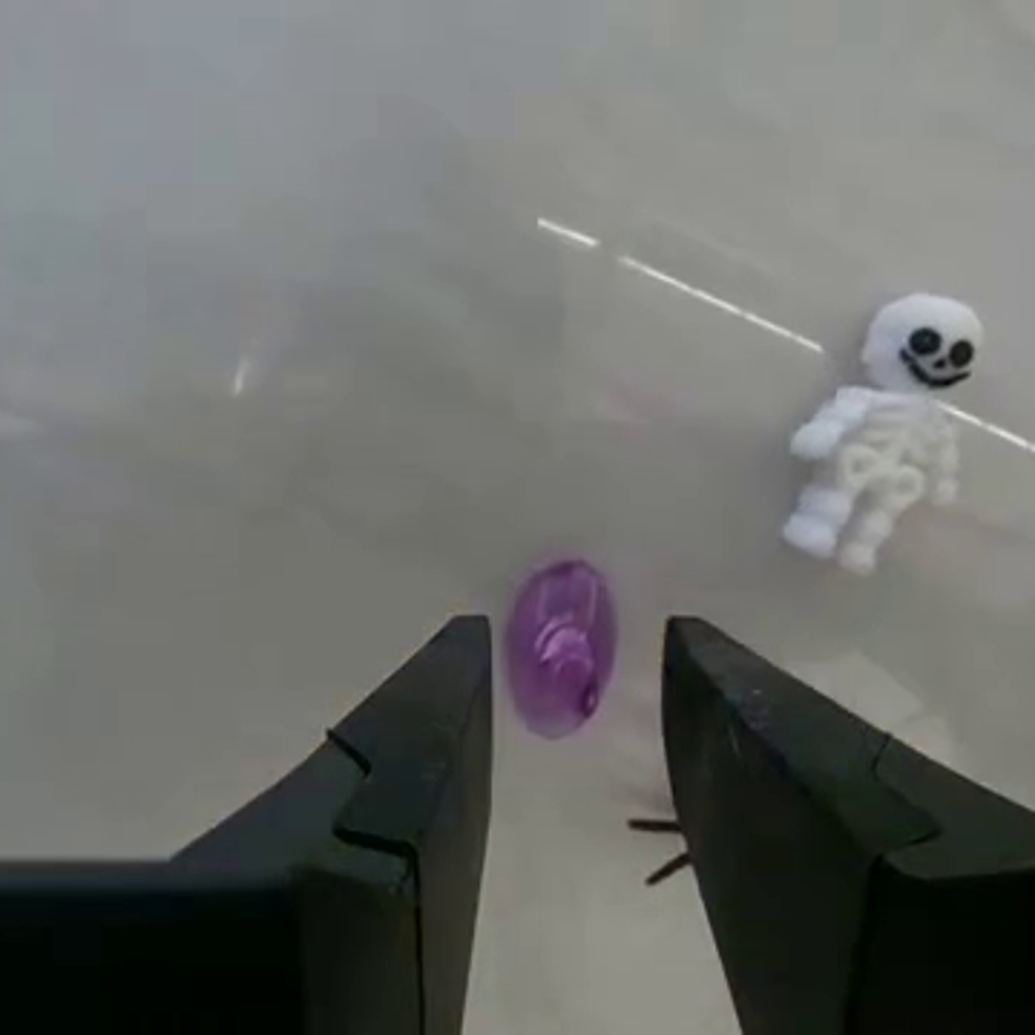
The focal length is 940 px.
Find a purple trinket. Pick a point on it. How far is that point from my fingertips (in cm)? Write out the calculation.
Where the fingertips would meet: at (601, 676), depth ≈ 10.9 cm
Purple trinket: at (562, 639), depth ≈ 12.5 cm
Ahead = object depth - fingertip depth = 12.5 - 10.9 = 1.6 cm
Right of the fingertips ≈ -0.4 cm
Down from the fingertips ≈ -0.2 cm
Total distance = √(ahead² + right² + down²) = √(1.6² + (-0.4)² + (-0.2)²) = 1.7 cm
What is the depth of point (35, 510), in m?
0.119
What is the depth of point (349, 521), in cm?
12.3
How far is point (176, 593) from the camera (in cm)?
12.3
